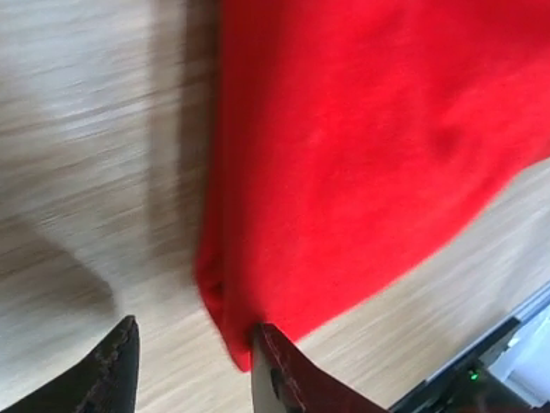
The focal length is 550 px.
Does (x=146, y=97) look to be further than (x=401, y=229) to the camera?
No

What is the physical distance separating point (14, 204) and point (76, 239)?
19mm

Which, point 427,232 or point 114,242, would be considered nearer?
point 114,242

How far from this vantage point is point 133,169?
0.123m

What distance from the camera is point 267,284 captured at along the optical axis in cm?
15.9

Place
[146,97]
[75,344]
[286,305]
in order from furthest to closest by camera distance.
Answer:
1. [286,305]
2. [75,344]
3. [146,97]

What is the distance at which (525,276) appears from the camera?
1.670 feet

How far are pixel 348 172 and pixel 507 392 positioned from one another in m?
0.441

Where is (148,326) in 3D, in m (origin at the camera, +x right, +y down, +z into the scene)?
(-0.038, 0.036, 0.159)

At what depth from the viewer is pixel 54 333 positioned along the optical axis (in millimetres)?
132

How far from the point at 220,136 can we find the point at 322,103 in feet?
0.083

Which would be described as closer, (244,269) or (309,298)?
(244,269)

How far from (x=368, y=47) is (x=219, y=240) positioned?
0.200 ft

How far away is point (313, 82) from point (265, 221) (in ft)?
0.119

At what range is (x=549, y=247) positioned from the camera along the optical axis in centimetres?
50.7

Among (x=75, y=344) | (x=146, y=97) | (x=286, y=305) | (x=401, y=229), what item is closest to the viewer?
(x=146, y=97)

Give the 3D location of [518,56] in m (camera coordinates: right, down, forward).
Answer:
(0.078, -0.048, 0.193)

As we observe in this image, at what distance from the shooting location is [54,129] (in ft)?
0.339

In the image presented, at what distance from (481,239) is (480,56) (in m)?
0.189

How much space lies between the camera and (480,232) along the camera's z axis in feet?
1.103

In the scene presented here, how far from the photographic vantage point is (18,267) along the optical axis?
114 millimetres

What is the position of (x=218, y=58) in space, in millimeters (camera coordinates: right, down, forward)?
(-13, -32, 123)

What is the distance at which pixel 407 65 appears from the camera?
0.157 meters
